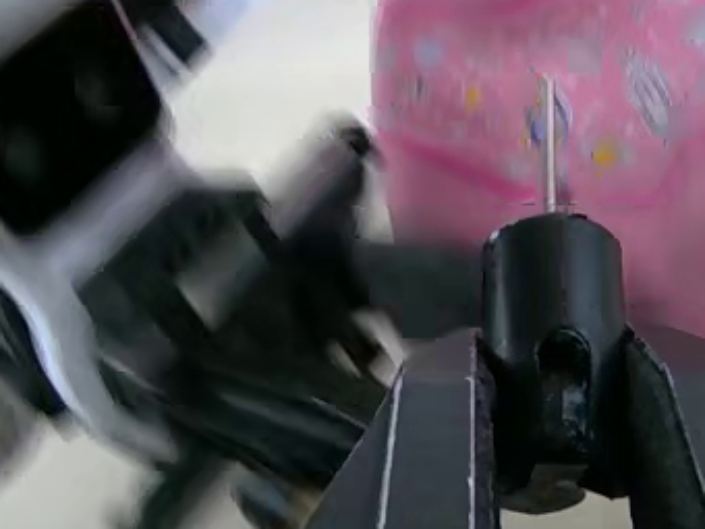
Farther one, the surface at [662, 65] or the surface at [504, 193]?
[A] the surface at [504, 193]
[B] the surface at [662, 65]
A
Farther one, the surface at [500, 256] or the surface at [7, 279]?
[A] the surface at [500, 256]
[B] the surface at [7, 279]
B
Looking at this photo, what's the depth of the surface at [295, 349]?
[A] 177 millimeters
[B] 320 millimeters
A
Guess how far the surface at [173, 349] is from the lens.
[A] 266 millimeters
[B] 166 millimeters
B
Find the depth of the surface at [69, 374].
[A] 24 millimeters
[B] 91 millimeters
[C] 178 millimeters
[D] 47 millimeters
C
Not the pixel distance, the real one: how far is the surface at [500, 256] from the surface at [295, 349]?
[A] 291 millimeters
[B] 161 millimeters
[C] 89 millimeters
C
